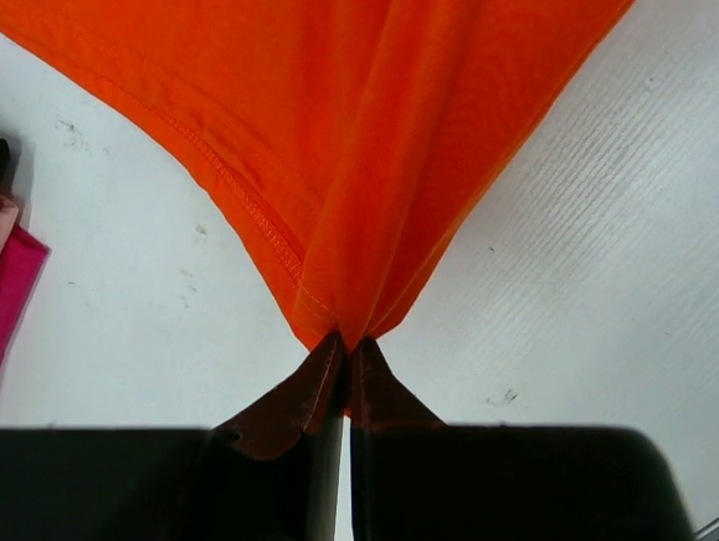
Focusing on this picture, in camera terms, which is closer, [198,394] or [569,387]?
[569,387]

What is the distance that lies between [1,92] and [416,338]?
0.839ft

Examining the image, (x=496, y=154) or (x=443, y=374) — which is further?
(x=443, y=374)

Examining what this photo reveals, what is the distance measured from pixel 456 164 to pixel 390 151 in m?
0.023

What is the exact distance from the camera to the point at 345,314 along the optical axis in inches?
5.85

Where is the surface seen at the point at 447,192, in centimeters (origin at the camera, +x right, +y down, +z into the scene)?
(3.0, -2.7, 16.8)

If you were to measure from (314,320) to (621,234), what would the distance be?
0.149 m

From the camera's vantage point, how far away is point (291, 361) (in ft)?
0.936

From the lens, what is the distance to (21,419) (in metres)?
0.361

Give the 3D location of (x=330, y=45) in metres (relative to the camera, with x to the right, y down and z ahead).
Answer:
(-0.012, -0.093, 0.204)

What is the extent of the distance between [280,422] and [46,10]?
0.809 feet

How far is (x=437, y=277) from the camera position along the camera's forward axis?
0.805 feet

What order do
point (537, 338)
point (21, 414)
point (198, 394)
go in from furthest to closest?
point (21, 414) → point (198, 394) → point (537, 338)

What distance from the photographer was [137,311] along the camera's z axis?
29.7cm

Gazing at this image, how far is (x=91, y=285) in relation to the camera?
0.976 feet

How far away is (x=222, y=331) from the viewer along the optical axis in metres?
0.288

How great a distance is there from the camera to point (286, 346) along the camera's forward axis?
28.2 centimetres

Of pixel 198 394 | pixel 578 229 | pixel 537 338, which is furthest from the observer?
pixel 198 394

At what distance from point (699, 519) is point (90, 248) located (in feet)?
1.259

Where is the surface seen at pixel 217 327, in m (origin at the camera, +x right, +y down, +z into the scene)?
(-0.084, 0.034, 0.288)

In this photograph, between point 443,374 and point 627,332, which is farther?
point 443,374

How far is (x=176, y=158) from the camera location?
24.8 cm

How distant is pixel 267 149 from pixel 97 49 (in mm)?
93
